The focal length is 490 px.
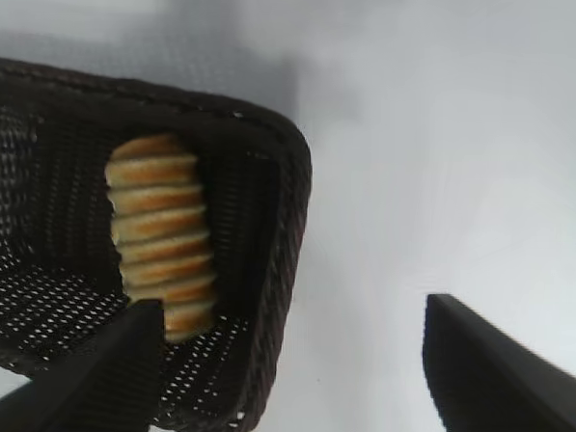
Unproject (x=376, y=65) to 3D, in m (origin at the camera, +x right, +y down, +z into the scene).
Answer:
(0.048, -0.082, 0.268)

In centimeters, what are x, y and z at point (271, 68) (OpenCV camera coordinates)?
(-0.9, -8.4, 28.2)

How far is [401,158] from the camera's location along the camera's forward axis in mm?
270

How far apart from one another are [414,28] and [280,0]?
0.076 metres

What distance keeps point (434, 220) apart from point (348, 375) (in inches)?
4.08

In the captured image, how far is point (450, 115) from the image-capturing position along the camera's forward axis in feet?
0.859

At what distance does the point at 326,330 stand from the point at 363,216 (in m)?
0.071

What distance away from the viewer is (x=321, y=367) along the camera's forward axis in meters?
0.296

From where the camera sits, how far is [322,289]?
28.9 centimetres

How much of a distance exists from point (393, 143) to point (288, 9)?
0.096 metres

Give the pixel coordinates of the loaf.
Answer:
[161, 231]

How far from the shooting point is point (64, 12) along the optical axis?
12.28 inches

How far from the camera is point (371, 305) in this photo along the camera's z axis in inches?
11.19

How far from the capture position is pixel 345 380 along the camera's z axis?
11.54 inches

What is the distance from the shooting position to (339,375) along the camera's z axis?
0.964 ft
